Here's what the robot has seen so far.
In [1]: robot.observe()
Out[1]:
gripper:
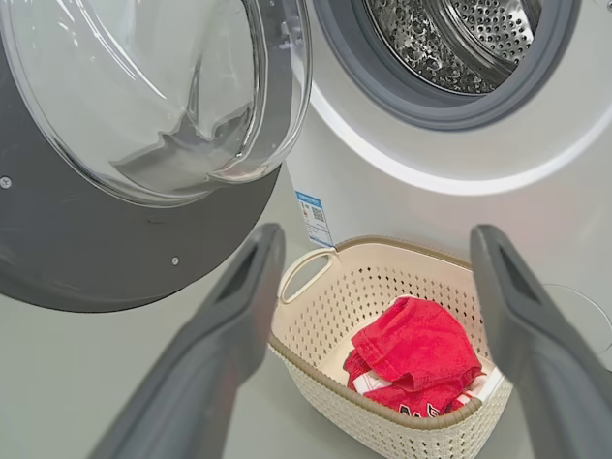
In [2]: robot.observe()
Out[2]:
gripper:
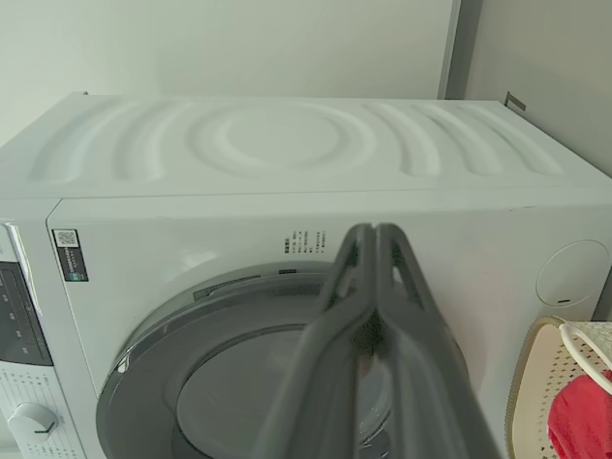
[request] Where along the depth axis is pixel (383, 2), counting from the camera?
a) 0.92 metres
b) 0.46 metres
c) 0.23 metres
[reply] a)
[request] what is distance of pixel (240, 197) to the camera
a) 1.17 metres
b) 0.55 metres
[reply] b)
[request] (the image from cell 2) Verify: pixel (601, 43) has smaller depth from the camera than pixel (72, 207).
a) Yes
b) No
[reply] b)
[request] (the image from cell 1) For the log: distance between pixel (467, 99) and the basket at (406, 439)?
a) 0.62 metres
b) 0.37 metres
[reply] b)
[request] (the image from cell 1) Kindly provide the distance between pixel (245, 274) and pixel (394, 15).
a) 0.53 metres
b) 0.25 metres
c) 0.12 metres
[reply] a)
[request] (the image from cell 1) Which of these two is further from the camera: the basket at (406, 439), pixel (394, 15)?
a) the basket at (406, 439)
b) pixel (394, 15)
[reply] b)
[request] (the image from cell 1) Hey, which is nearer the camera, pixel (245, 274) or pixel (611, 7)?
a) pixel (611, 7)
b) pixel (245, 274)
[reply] b)
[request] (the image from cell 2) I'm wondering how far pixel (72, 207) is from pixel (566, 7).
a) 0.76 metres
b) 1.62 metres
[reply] a)
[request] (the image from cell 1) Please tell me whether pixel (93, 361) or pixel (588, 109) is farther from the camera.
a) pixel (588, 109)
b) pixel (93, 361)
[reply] b)
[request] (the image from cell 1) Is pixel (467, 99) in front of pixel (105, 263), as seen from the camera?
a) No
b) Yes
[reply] a)
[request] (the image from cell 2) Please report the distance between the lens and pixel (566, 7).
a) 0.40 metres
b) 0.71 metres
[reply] b)
